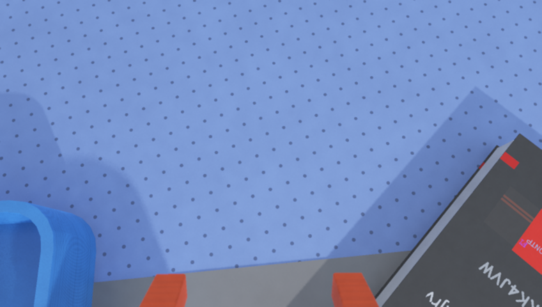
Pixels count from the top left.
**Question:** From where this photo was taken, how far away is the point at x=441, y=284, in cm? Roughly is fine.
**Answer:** 21 centimeters

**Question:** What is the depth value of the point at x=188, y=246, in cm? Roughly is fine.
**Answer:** 24 centimeters

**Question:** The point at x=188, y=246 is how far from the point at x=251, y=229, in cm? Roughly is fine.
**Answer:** 4 centimeters

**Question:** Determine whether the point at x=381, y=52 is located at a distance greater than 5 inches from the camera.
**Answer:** yes

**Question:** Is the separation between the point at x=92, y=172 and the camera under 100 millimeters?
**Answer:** no

